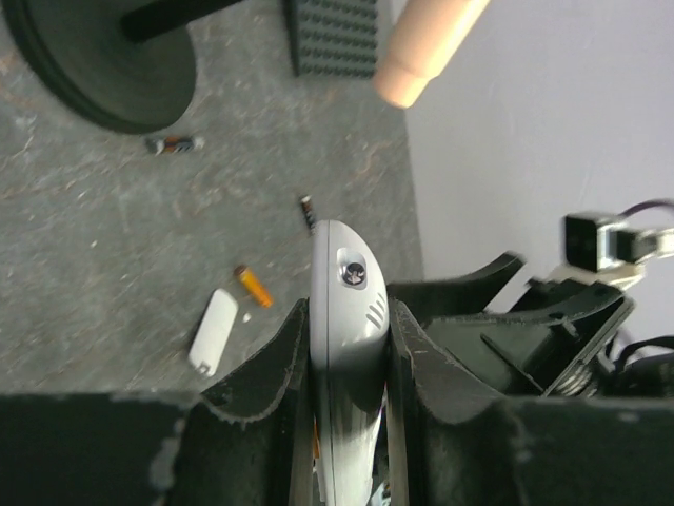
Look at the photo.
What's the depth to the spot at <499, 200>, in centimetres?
76.2 centimetres
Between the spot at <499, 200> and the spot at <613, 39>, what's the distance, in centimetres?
29.3 centimetres
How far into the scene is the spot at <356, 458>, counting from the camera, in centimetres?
11.4 centimetres
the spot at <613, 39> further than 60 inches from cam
no
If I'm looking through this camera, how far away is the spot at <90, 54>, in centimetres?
24.9 centimetres
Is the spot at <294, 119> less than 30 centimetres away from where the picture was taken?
no
